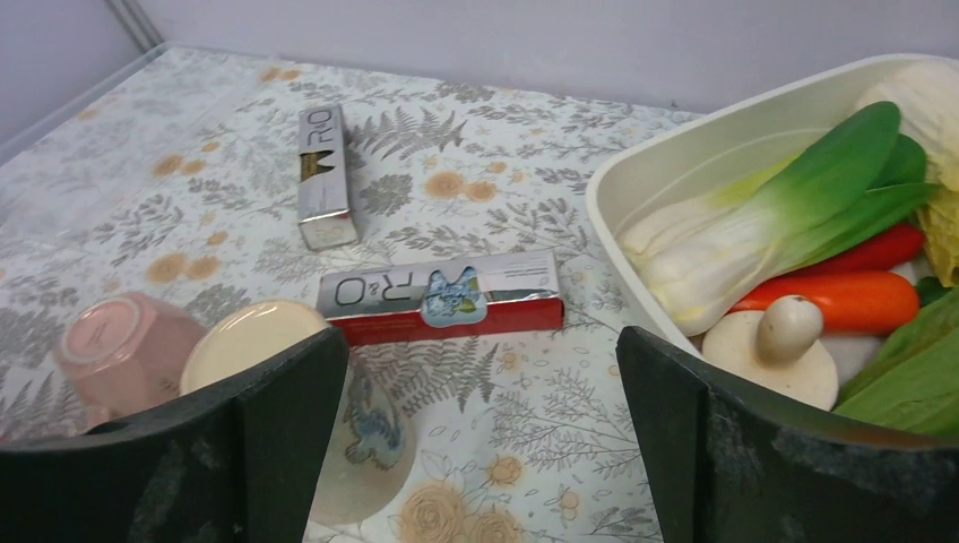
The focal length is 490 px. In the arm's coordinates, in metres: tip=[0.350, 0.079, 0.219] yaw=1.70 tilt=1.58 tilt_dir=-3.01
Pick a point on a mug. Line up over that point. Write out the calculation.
Mug: at (371, 451)
Spot straight below the gripper: (523, 518)
Offset right in the image ≈ -0.083 m
Offset up in the image ≈ 0.023 m
Image right, in the arm's axes = (cos(yaw), sin(yaw)) = (cos(1.70), sin(1.70)) = (-0.129, 0.992)
Image up, in the arm's axes = (-sin(yaw), cos(yaw)) = (-0.992, -0.129)
Move = offset right × image right + offset up × image up = -0.083 × (-0.129, 0.992) + 0.023 × (-0.992, -0.129) = (-0.012, -0.085) m
Goal = tip + move = (0.350, 0.079) + (-0.012, -0.085) = (0.338, -0.006) m
Length of the move = √((-0.012)² + (-0.085)²) = 0.086 m
Lined up already (within 0.02 m)? 0.086 ≥ 0.02, so no
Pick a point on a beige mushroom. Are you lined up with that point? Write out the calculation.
Beige mushroom: at (760, 344)
Spot straight below the gripper: (523, 518)
Offset right in the image ≈ 0.150 m
Offset up in the image ≈ 0.076 m
Image right, in the arm's axes = (cos(yaw), sin(yaw)) = (cos(1.70), sin(1.70)) = (-0.129, 0.992)
Image up, in the arm's axes = (-sin(yaw), cos(yaw)) = (-0.992, -0.129)
Move = offset right × image right + offset up × image up = 0.150 × (-0.129, 0.992) + 0.076 × (-0.992, -0.129) = (-0.095, 0.139) m
Goal = tip + move = (0.350, 0.079) + (-0.095, 0.139) = (0.255, 0.218) m
Length of the move = √((-0.095)² + 0.139²) = 0.168 m
Lined up (within 0.02 m)? 0.168 ≥ 0.02, so no
